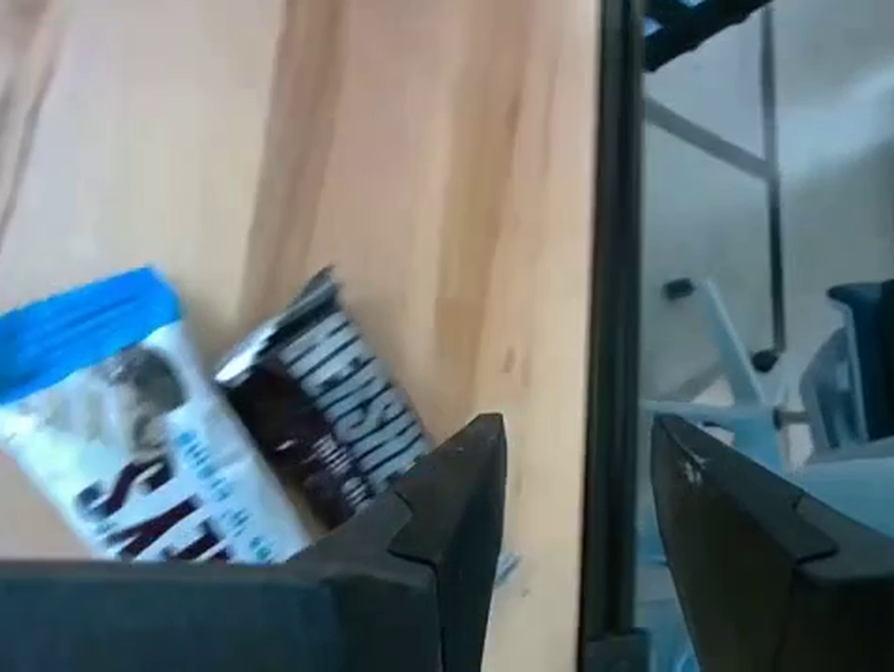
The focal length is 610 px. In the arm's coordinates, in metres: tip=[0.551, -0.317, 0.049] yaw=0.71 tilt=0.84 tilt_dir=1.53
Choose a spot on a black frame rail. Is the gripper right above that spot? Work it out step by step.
Black frame rail: pixel (618, 279)
Where the gripper would land: (445, 455)
Offset right in the picture ≈ 0.057 m
Offset up in the picture ≈ 0.056 m
Picture right, in the arm's axes = (cos(yaw), sin(yaw)) = (cos(0.71), sin(0.71)) = (0.758, 0.652)
Picture up, in the arm's axes = (-sin(yaw), cos(yaw)) = (-0.652, 0.758)
Move = offset right · picture right + offset up · picture up = 0.057 · (0.758, 0.652) + 0.056 · (-0.652, 0.758) = (0.007, 0.080) m
Goal = tip + move = (0.551, -0.317) + (0.007, 0.080) = (0.558, -0.237) m
Distance to move = √(0.007² + 0.080²) = 0.080 m
Lined up (within 0.02 m)? 0.080 ≥ 0.02, so no
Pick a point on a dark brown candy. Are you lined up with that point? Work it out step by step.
Dark brown candy: pixel (330, 420)
Where the gripper would land: (445, 455)
Offset right in the picture ≈ -0.034 m
Offset up in the picture ≈ 0.005 m
Picture right, in the arm's axes = (cos(yaw), sin(yaw)) = (cos(0.71), sin(0.71)) = (0.758, 0.652)
Picture up, in the arm's axes = (-sin(yaw), cos(yaw)) = (-0.652, 0.758)
Move = offset right · picture right + offset up · picture up = -0.034 · (0.758, 0.652) + 0.005 · (-0.652, 0.758) = (-0.029, -0.018) m
Goal = tip + move = (0.551, -0.317) + (-0.029, -0.018) = (0.522, -0.335) m
Distance to move = √((-0.029)² + (-0.018)²) = 0.034 m
Lined up (within 0.02 m)? 0.034 ≥ 0.02, so no
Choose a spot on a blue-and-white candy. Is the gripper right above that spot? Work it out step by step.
Blue-and-white candy: pixel (105, 420)
Where the gripper would land: (445, 455)
Offset right in the picture ≈ -0.071 m
Offset up in the picture ≈ 0.003 m
Picture right, in the arm's axes = (cos(yaw), sin(yaw)) = (cos(0.71), sin(0.71)) = (0.758, 0.652)
Picture up, in the arm's axes = (-sin(yaw), cos(yaw)) = (-0.652, 0.758)
Move = offset right · picture right + offset up · picture up = -0.071 · (0.758, 0.652) + 0.003 · (-0.652, 0.758) = (-0.056, -0.044) m
Goal = tip + move = (0.551, -0.317) + (-0.056, -0.044) = (0.495, -0.361) m
Distance to move = √((-0.056)² + (-0.044)²) = 0.071 m
Lined up (within 0.02 m)? 0.071 ≥ 0.02, so no
